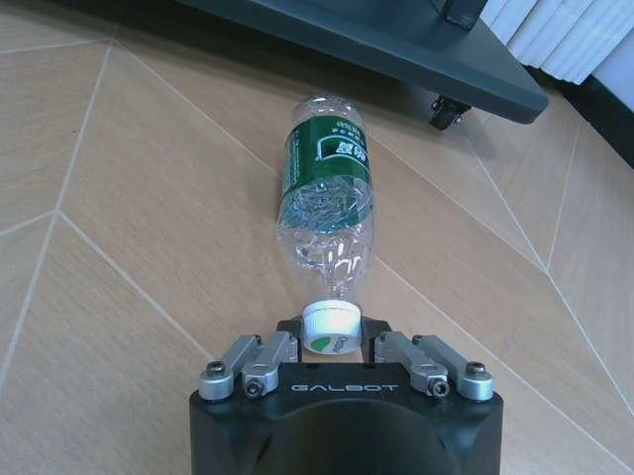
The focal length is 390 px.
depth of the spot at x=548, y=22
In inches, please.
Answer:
26.0 inches
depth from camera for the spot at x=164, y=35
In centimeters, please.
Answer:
35.3 centimeters
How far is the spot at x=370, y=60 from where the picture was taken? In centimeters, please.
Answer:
33.9 centimeters
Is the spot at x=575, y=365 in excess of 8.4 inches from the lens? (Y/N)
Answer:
Y
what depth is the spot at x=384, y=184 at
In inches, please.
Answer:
13.7 inches
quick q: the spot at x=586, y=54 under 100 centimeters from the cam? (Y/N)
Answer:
Y
